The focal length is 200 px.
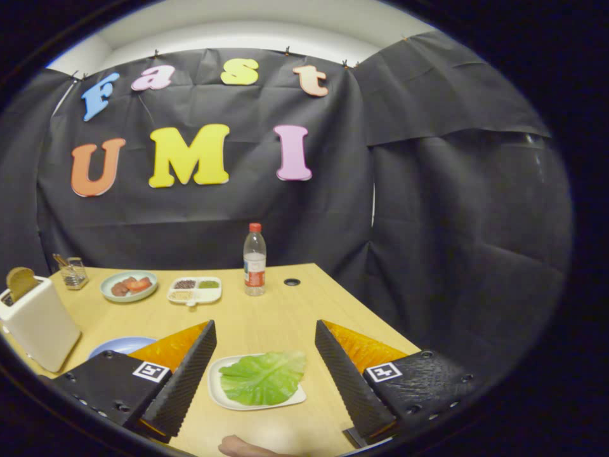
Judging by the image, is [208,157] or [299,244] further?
[299,244]

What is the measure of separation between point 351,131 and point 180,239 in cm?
102.2

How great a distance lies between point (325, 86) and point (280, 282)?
3.856ft

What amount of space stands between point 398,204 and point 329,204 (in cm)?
33.3

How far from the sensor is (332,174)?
3.156 ft

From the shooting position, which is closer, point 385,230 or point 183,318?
point 183,318

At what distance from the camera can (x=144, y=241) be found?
674 millimetres

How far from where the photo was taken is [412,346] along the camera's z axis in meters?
0.319

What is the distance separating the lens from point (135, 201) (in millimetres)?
637

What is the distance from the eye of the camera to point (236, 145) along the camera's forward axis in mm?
793

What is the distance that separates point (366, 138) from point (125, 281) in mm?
1305

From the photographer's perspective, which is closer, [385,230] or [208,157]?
[208,157]

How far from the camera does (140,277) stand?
519 millimetres

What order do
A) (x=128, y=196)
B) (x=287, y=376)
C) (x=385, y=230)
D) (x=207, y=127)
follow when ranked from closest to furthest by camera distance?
(x=287, y=376) → (x=128, y=196) → (x=207, y=127) → (x=385, y=230)

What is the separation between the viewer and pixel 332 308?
51.6 cm

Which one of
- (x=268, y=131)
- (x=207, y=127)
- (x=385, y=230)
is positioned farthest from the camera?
(x=385, y=230)

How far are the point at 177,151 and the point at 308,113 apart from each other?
0.657m

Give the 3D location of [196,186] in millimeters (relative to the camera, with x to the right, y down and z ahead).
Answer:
(-442, -207, 753)

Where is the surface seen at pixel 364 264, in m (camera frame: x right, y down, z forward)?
(0.330, 0.219, 1.065)

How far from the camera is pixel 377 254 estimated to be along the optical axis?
3.249 feet

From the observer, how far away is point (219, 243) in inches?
32.45

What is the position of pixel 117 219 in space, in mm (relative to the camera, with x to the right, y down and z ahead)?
(-797, -53, 600)

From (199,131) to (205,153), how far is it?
0.130m
